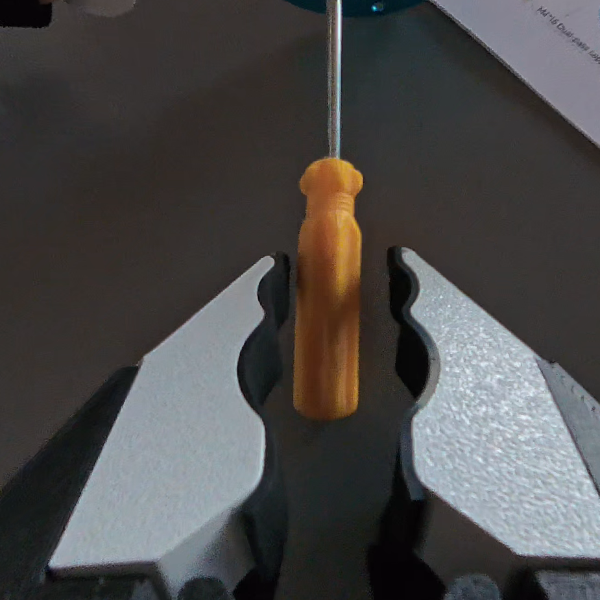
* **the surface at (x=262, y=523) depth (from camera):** 73 millimeters
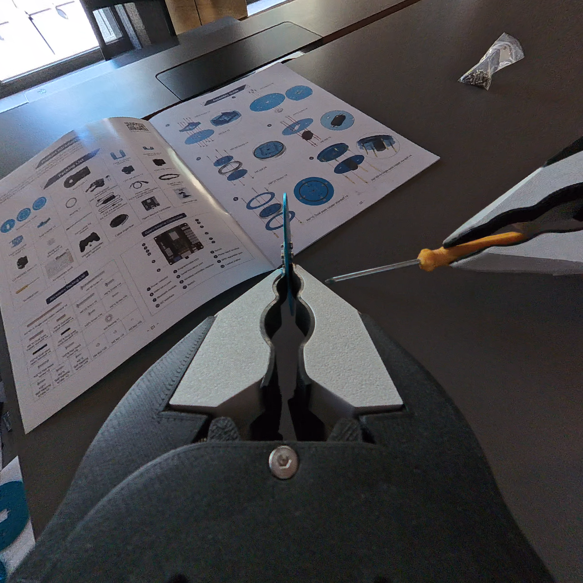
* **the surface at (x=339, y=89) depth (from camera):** 323 millimeters
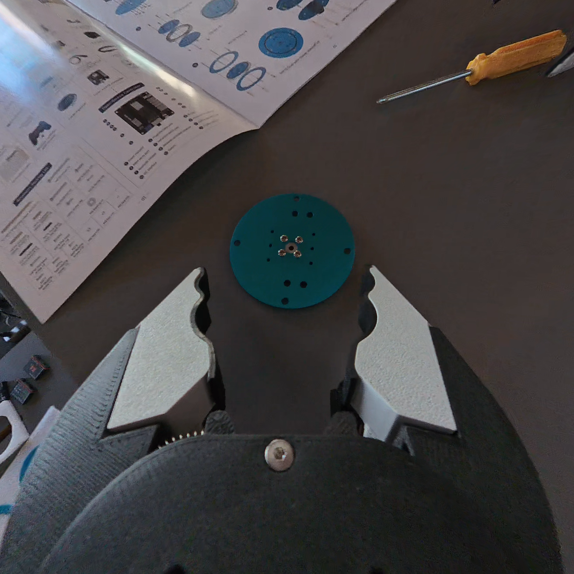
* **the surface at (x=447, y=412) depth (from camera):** 61 millimeters
